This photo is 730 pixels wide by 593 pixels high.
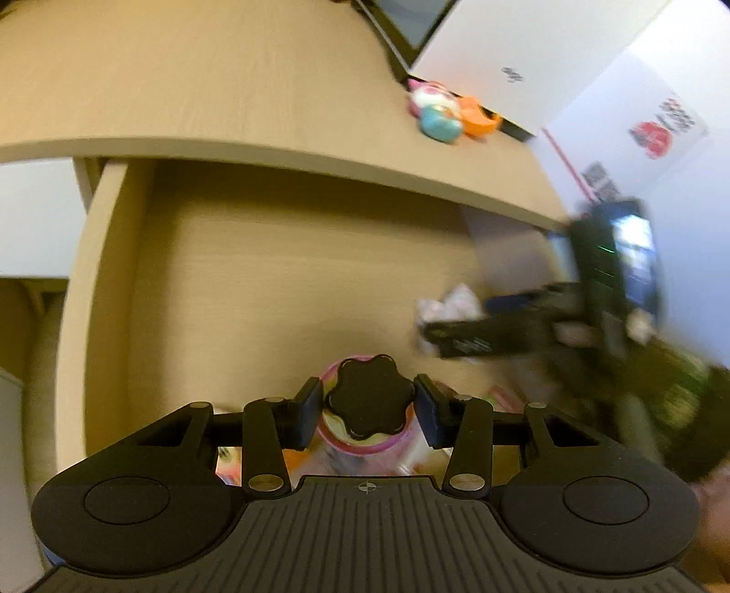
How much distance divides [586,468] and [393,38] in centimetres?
45.8

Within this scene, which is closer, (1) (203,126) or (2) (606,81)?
(1) (203,126)

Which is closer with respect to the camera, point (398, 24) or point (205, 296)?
point (205, 296)

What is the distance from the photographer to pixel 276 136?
0.207 metres

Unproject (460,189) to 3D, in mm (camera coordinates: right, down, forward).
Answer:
(81, -98, 273)

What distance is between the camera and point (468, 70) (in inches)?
11.06

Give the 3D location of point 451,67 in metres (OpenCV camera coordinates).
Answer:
(0.087, -0.241, 0.278)

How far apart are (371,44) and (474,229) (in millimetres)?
302

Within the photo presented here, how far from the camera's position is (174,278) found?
0.842 ft

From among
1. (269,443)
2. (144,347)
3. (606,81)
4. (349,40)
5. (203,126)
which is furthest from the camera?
(349,40)

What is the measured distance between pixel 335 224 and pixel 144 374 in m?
0.238

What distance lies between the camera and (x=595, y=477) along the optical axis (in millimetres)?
53

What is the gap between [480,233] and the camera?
0.432 m

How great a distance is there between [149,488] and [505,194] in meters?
0.343

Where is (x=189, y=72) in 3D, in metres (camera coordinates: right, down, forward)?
(-0.143, -0.188, 0.201)

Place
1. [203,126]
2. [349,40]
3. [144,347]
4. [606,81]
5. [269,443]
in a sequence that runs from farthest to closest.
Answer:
1. [349,40]
2. [606,81]
3. [144,347]
4. [203,126]
5. [269,443]

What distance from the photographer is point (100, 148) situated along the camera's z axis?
0.477ft

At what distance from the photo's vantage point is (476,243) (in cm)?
43.8

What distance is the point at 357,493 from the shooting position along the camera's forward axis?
5.9 centimetres

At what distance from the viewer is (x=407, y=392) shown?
13.5cm

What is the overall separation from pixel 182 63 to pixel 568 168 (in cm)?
43.8

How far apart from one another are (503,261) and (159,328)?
38.2cm
